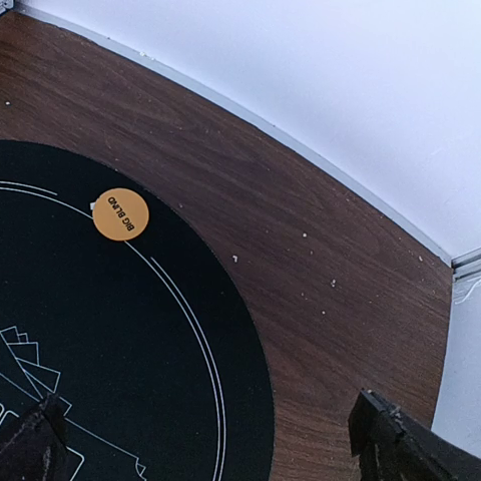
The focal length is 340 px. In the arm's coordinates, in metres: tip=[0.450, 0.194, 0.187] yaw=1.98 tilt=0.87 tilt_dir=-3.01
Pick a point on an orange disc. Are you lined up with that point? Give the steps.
Orange disc: pixel (119, 212)
Going straight down, the gripper lands at: (141, 394)
Error right in the picture ≈ -0.027 m
Error up in the picture ≈ 0.148 m
Picture right, in the arm's axes = (cos(yaw), sin(yaw)) = (cos(1.98), sin(1.98)) = (-0.398, 0.917)
Picture up, in the arm's axes = (-sin(yaw), cos(yaw)) = (-0.917, -0.398)
Move = error right × picture right + error up × picture up = -0.027 × (-0.398, 0.917) + 0.148 × (-0.917, -0.398) = (-0.125, -0.084) m
Goal = tip + move = (0.450, 0.194) + (-0.125, -0.084) = (0.325, 0.110) m
Length of the move = √((-0.125)² + (-0.084)²) = 0.151 m
Lined up (within 0.02 m)? 0.151 ≥ 0.02, so no
